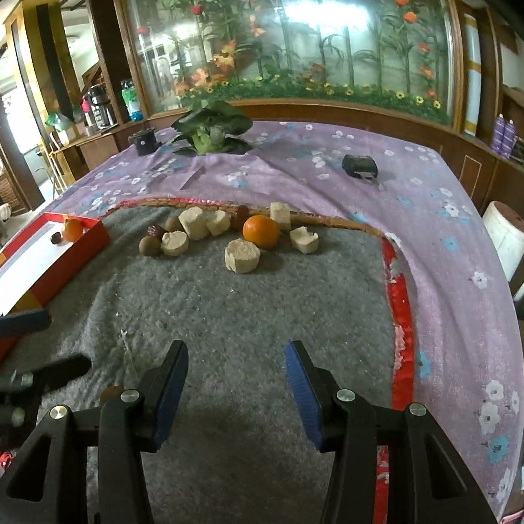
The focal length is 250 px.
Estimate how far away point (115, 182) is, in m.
0.45
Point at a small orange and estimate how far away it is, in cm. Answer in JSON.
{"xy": [261, 231], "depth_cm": 21.9}
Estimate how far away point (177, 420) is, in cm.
14.4
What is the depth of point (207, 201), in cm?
30.4
